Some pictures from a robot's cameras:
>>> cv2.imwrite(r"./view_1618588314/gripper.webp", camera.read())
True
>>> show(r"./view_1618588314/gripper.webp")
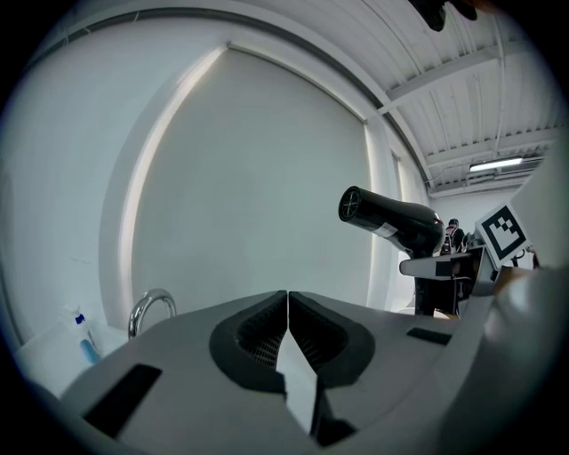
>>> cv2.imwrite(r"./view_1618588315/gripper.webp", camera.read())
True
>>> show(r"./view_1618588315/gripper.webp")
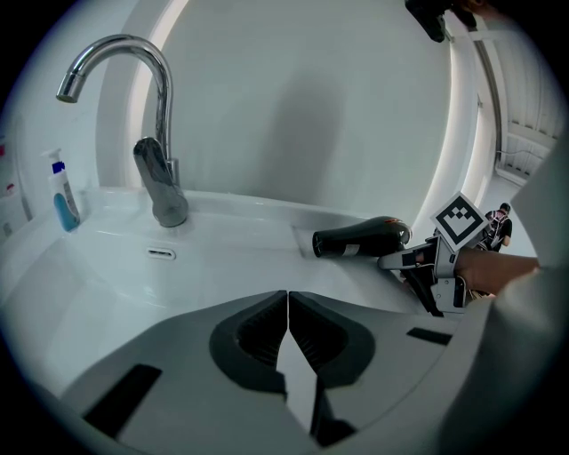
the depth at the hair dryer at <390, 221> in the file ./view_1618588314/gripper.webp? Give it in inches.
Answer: About 5.3 inches
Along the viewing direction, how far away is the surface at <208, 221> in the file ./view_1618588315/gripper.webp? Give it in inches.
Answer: About 9.1 inches
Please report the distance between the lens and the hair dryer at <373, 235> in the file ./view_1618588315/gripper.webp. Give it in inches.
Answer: About 8.3 inches
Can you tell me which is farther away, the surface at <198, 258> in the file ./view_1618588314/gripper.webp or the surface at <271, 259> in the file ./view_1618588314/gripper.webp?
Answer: The surface at <271, 259> in the file ./view_1618588314/gripper.webp
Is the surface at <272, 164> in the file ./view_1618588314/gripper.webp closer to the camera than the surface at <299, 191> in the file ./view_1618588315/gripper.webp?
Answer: No
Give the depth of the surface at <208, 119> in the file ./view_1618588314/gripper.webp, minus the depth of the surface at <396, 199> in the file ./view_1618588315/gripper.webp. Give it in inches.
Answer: -4.5 inches
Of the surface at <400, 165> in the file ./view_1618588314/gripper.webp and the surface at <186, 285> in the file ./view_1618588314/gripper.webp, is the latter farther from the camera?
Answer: No
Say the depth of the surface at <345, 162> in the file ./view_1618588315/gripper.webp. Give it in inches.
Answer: About 16.6 inches
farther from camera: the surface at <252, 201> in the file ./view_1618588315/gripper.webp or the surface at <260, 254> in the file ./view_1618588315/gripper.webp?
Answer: The surface at <252, 201> in the file ./view_1618588315/gripper.webp
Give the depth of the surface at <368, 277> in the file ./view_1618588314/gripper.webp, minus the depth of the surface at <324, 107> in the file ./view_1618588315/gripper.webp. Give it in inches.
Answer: 26.3 inches
